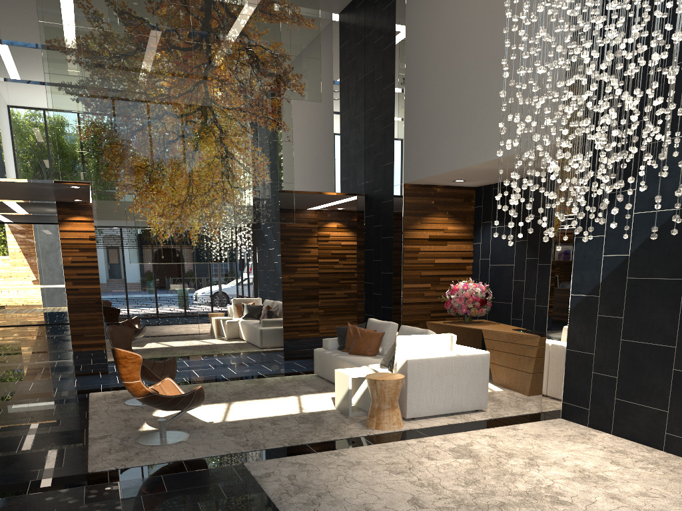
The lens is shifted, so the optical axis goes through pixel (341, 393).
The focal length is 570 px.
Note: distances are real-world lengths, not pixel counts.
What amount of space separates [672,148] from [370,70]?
601 centimetres

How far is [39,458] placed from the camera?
4.97m

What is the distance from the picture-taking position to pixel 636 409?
5.21m

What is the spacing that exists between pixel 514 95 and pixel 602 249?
2.17m

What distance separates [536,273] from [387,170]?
2878mm

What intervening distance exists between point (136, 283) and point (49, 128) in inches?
91.6

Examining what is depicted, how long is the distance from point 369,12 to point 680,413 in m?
7.89

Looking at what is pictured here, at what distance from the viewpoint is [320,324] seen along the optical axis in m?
13.1

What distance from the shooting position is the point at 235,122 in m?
7.94

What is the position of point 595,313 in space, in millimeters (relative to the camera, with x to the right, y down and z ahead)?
(2452, -775, 5541)

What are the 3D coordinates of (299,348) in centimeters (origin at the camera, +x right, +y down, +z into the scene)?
(-83, -90, 1141)

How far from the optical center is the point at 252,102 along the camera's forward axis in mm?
7977

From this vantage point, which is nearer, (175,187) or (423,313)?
(175,187)

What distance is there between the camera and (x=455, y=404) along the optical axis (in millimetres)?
6192

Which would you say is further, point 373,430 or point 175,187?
point 175,187

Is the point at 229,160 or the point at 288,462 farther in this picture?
the point at 229,160

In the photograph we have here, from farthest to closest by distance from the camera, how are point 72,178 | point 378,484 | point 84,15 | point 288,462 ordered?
point 72,178
point 84,15
point 288,462
point 378,484

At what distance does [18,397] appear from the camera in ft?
24.0

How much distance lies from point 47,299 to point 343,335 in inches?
470

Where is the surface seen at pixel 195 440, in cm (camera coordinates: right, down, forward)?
(-138, 44, 543)

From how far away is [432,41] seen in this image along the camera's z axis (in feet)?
24.9

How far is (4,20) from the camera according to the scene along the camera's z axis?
746 centimetres

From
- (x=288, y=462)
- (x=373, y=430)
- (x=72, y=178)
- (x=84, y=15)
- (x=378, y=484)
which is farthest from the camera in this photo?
(x=72, y=178)
